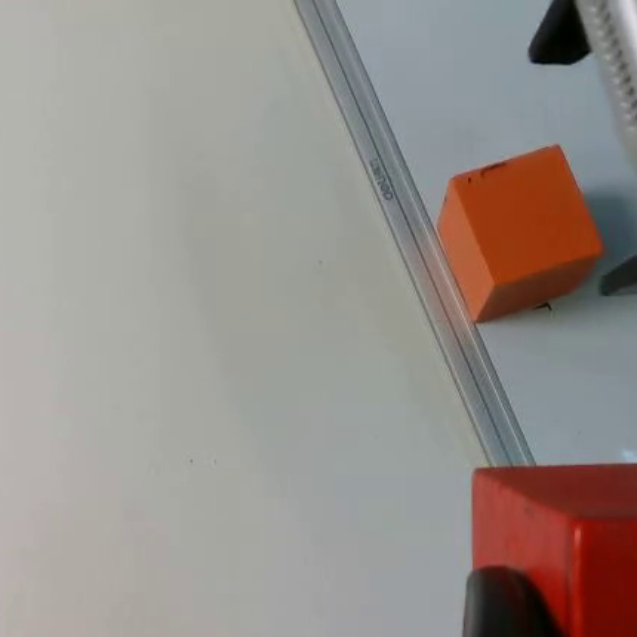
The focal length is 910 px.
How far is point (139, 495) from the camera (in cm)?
38.2
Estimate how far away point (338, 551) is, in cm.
38.3
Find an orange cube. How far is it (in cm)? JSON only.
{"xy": [519, 236], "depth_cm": 36.9}
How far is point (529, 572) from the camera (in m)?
0.120
